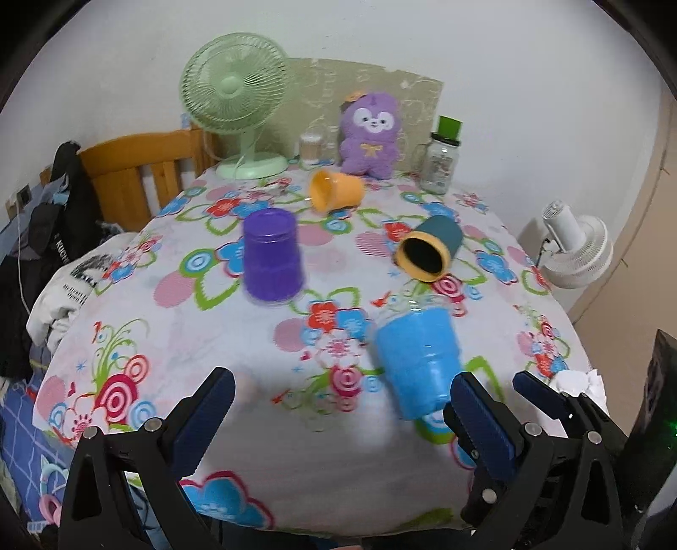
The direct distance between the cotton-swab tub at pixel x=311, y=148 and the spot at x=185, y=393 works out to 59.5 cm.
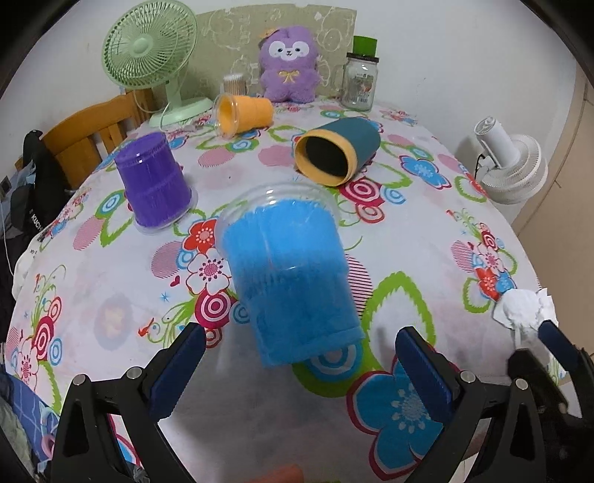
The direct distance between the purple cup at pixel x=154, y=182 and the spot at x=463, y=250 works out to 29.8 cm.
